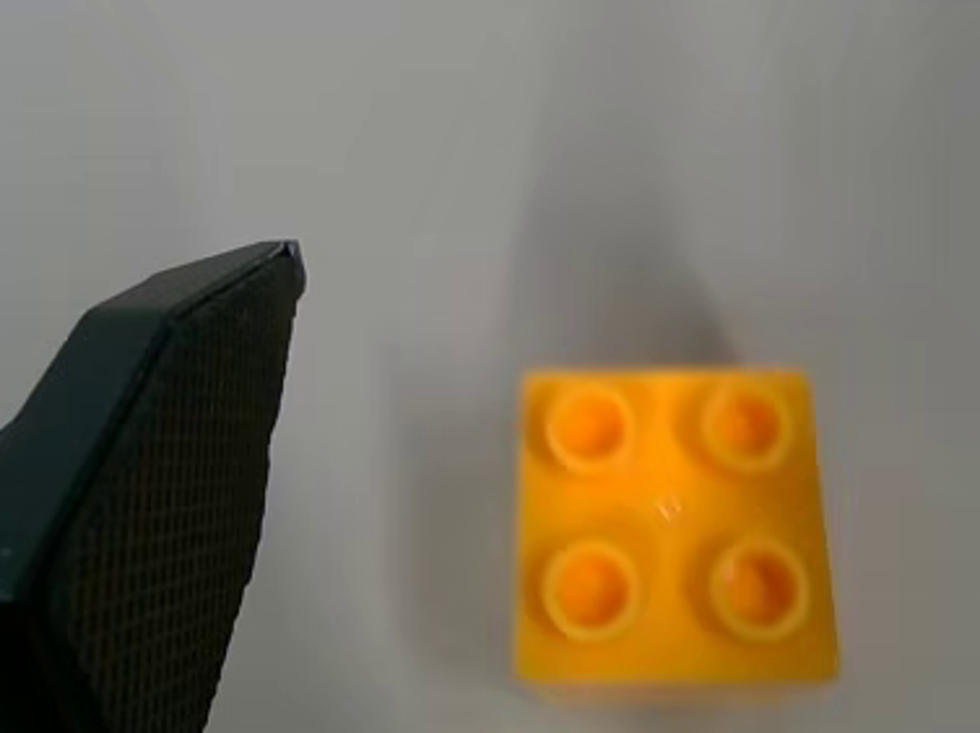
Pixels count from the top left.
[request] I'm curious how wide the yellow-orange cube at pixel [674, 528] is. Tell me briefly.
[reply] Somewhere near 0.034 m.
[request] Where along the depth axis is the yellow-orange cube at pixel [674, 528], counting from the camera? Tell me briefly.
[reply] Somewhere near 0.115 m.
